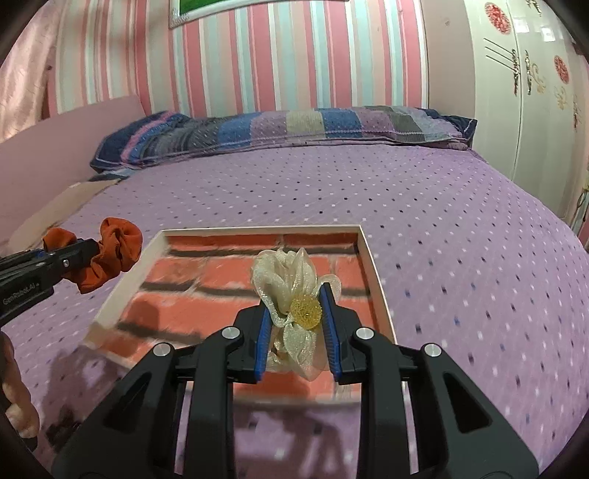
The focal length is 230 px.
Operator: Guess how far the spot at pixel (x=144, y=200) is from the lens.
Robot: It's about 58.4cm away.
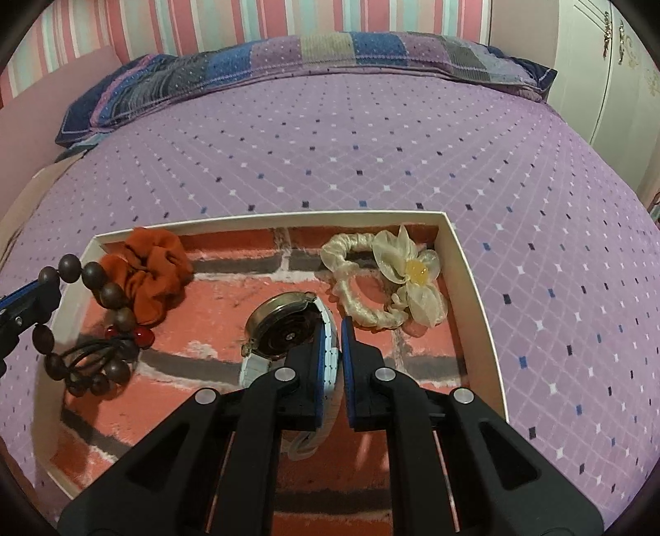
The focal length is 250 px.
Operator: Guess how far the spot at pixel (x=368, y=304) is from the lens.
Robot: It's about 16.3cm away.
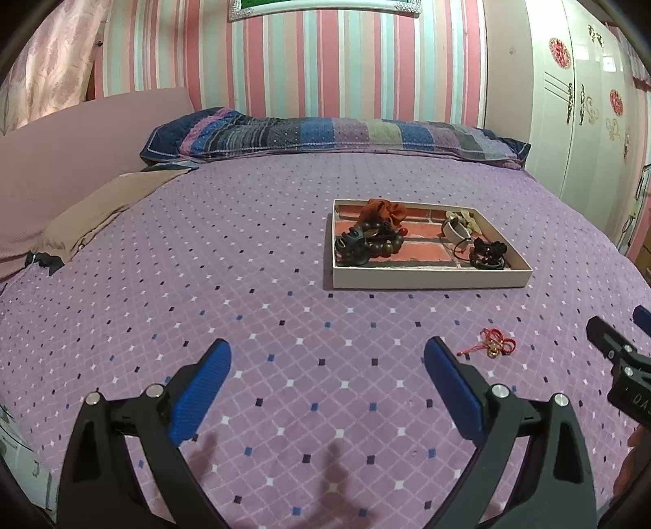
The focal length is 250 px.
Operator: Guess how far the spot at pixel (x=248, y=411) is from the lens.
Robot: It's about 19.5cm away.
